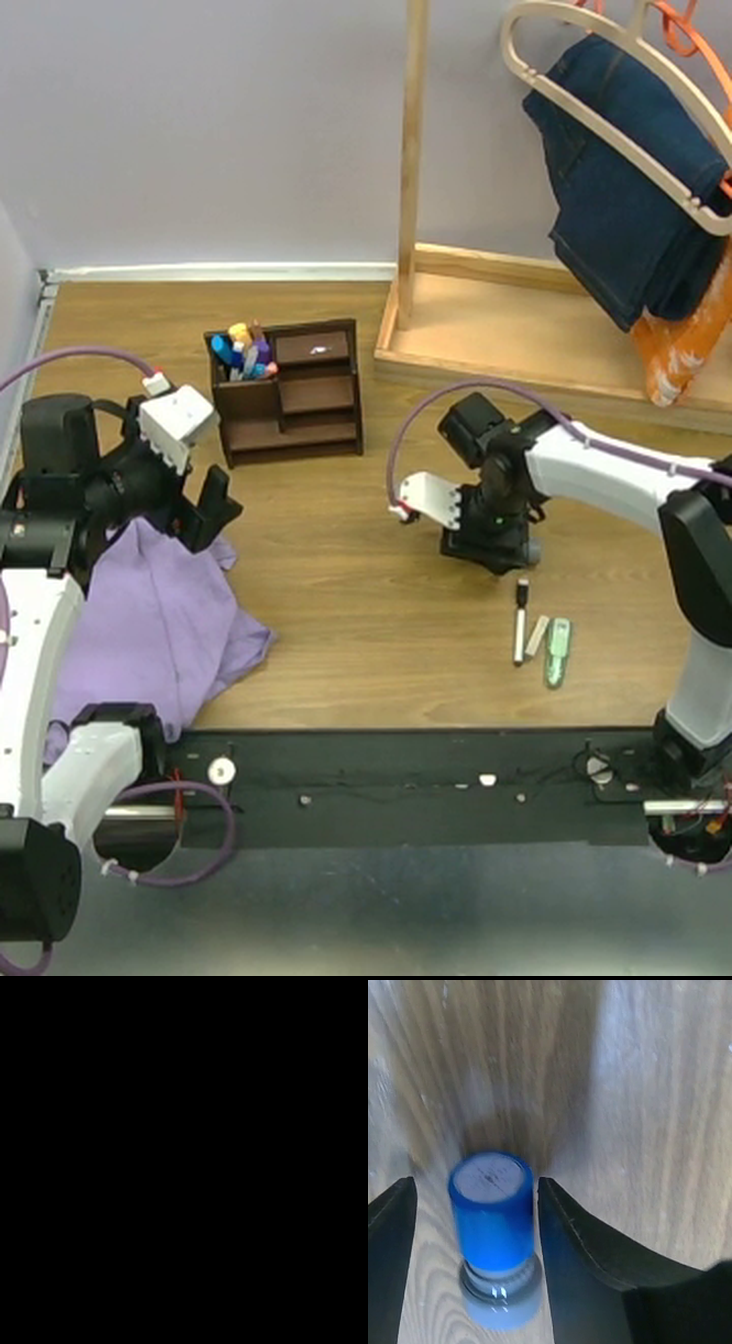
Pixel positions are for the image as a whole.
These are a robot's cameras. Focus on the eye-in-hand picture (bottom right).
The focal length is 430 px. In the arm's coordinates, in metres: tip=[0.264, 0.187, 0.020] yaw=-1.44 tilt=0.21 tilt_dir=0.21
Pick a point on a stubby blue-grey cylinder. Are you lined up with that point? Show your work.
Stubby blue-grey cylinder: pixel (490, 1227)
Spot straight below the gripper: (475, 1186)
Error right in the picture ≈ 0.006 m
Error up in the picture ≈ 0.004 m
Picture right, in the arm's axes = (cos(yaw), sin(yaw)) = (cos(-1.44), sin(-1.44)) = (0.130, -0.991)
Picture up, in the arm's axes = (-sin(yaw), cos(yaw)) = (0.991, 0.130)
Move = error right × picture right + error up × picture up = 0.006 × (0.130, -0.991) + 0.004 × (0.991, 0.130) = (0.005, -0.005) m
New position = tip + move = (0.264, 0.187) + (0.005, -0.005) = (0.269, 0.182) m
Distance to move = √(0.005² + (-0.005)²) = 0.007 m
Lined up (within 0.02 m)? 0.007 < 0.02, so yes
